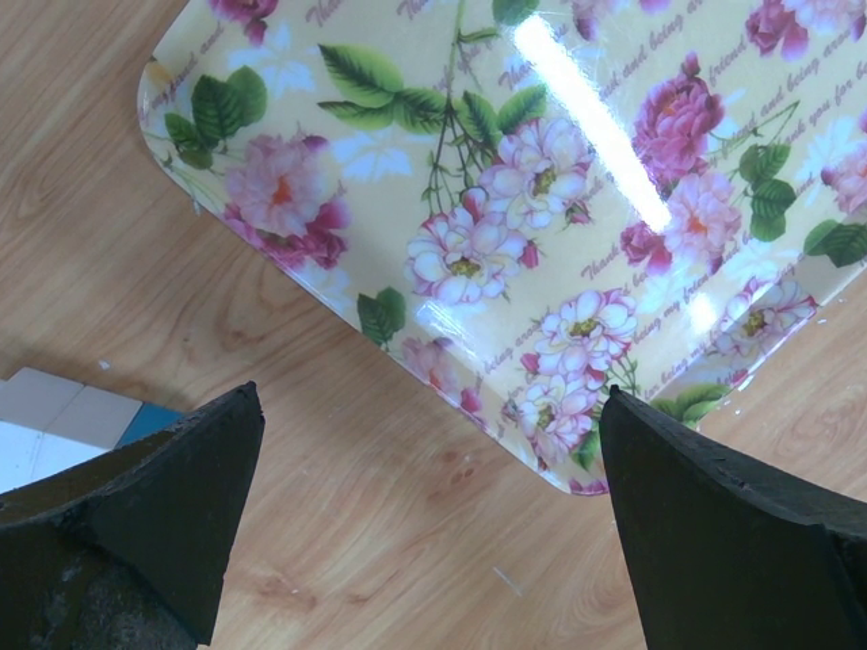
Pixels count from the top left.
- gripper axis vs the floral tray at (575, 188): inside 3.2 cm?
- nope
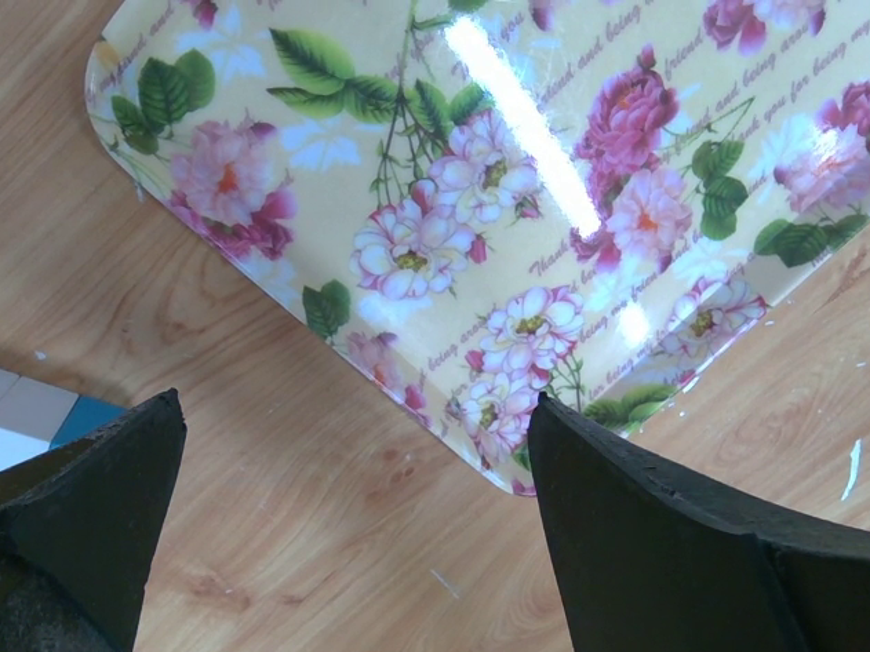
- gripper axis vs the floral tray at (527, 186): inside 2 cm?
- nope
